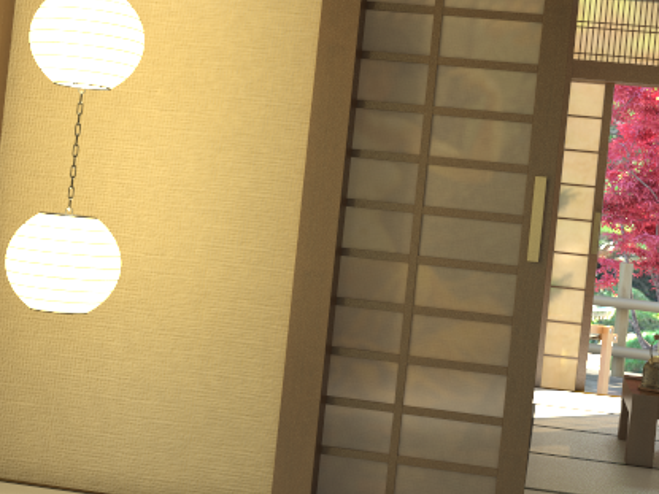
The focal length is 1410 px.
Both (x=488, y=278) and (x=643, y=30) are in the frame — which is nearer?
(x=488, y=278)

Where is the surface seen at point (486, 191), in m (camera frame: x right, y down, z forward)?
(0.56, -0.20, 5.04)

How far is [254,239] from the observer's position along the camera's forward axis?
5.04 meters

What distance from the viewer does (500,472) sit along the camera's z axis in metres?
5.03

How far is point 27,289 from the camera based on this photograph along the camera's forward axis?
4.33 meters

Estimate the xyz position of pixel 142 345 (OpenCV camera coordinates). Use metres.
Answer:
(-0.68, 0.36, 5.11)

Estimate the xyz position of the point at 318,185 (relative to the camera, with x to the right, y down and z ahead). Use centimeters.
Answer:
(-4, -22, 496)

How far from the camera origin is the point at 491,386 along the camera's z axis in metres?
5.05

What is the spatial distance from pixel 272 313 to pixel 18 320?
95 cm

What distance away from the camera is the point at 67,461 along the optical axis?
5164mm

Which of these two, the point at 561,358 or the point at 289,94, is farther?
the point at 561,358

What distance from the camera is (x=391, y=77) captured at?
509cm

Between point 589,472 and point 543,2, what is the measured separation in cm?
257

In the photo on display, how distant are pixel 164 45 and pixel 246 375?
4.04ft

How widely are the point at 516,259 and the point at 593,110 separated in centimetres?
544

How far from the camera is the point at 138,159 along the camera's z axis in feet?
16.8

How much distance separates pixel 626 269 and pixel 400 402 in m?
8.01

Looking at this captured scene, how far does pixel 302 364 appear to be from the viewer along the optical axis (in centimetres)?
497

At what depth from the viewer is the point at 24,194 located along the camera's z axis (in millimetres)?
5185

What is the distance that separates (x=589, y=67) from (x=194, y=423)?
579 cm
